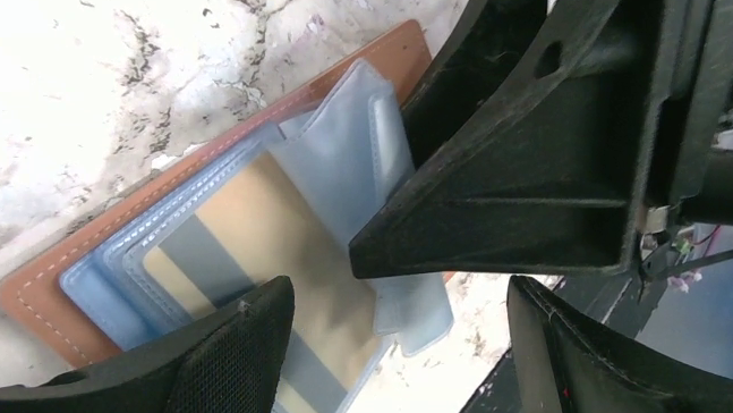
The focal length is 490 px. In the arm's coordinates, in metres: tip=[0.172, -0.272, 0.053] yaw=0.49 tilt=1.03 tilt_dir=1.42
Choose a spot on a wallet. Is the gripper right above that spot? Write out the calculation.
Wallet: at (33, 301)
Spot straight below the gripper: (316, 265)
Error right in the image ≈ -0.084 m
Error up in the image ≈ 0.004 m
Image right, in the arm's axes = (cos(yaw), sin(yaw)) = (cos(0.49), sin(0.49)) = (0.882, 0.471)
Image up, in the arm's axes = (-sin(yaw), cos(yaw)) = (-0.471, 0.882)
Move = error right × image right + error up × image up = -0.084 × (0.882, 0.471) + 0.004 × (-0.471, 0.882) = (-0.076, -0.036) m
Target = tip + move = (0.172, -0.272) + (-0.076, -0.036) = (0.096, -0.308) m
Distance to move = √((-0.076)² + (-0.036)²) = 0.084 m
Lined up (within 0.02 m)? 0.084 ≥ 0.02, so no
